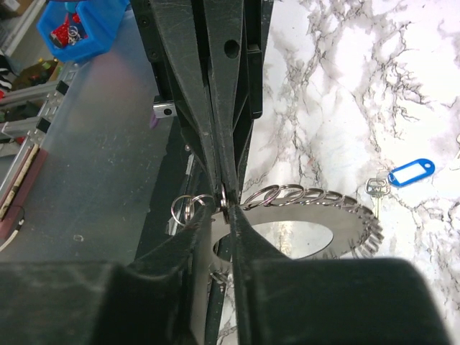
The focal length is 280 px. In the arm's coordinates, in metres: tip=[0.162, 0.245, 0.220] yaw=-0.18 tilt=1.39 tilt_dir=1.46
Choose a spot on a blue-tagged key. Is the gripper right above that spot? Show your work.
Blue-tagged key: at (419, 169)
Spot straight below the gripper: (220, 211)
Offset right in the image ~ 0.151 m
Offset up in the image ~ 0.099 m
Image right, in the arm's axes = (cos(yaw), sin(yaw)) = (cos(-0.18), sin(-0.18)) = (0.984, -0.179)
Image up, in the arm's axes = (-sin(yaw), cos(yaw)) = (0.179, 0.984)
Move = offset right * image right + offset up * image up = 0.151 * (0.984, -0.179) + 0.099 * (0.179, 0.984) = (0.166, 0.070) m
New position = tip + move = (0.162, 0.245) + (0.166, 0.070) = (0.328, 0.315) m
Distance to move = sqrt(0.166**2 + 0.070**2) = 0.180 m
Lined up (within 0.02 m)? 0.180 >= 0.02, so no
